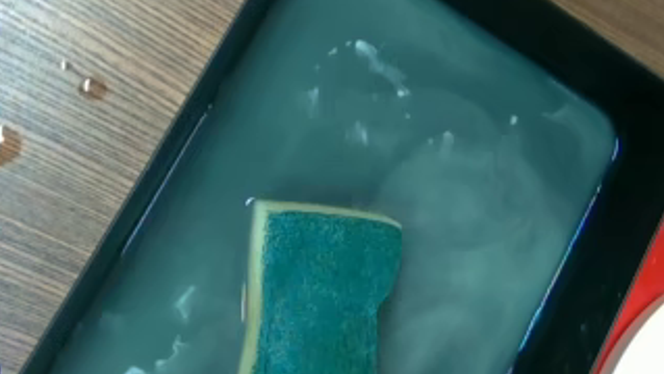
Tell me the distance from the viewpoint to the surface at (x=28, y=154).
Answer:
It's about 25.7 cm away.
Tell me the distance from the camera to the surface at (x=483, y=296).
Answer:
Close to 29.9 cm.
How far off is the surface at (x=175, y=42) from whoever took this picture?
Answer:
Maybe 26.9 cm.
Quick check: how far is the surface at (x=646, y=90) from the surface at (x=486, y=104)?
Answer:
Best guess: 6.6 cm.
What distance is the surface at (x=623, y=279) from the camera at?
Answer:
Close to 27.5 cm.
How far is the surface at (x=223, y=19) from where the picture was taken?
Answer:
Roughly 27.3 cm from the viewpoint.
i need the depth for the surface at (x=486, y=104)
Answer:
Its depth is about 29.7 cm.
